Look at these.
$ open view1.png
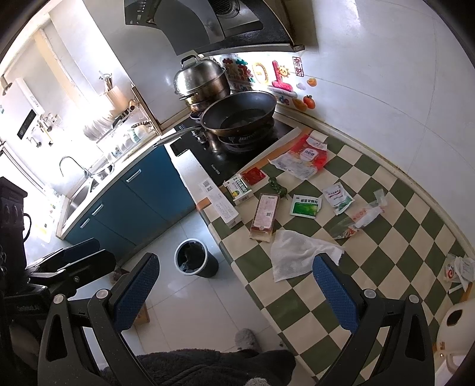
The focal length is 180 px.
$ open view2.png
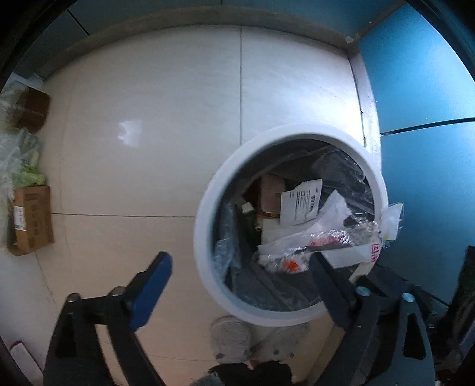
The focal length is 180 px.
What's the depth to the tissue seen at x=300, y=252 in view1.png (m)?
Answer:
0.416
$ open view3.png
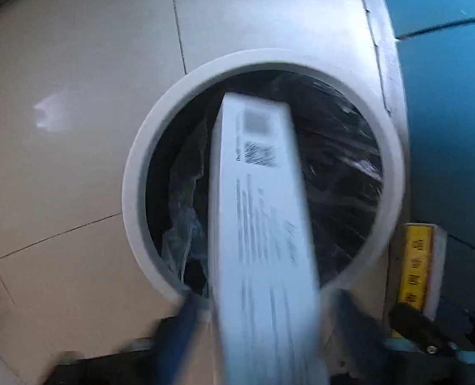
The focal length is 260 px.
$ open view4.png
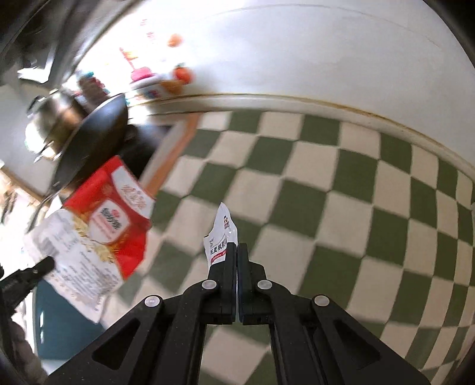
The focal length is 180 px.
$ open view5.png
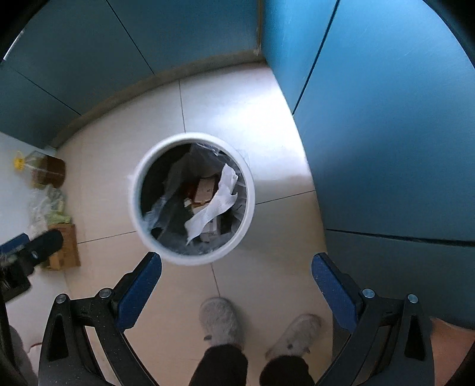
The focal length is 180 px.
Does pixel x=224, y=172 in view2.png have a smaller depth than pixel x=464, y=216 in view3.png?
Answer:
yep
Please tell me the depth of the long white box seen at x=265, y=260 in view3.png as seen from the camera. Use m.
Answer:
0.098
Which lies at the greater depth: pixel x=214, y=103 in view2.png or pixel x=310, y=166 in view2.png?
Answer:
pixel x=214, y=103 in view2.png
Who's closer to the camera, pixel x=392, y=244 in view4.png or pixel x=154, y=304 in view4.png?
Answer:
pixel x=154, y=304 in view4.png
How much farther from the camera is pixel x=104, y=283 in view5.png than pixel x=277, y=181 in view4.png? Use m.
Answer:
0.240
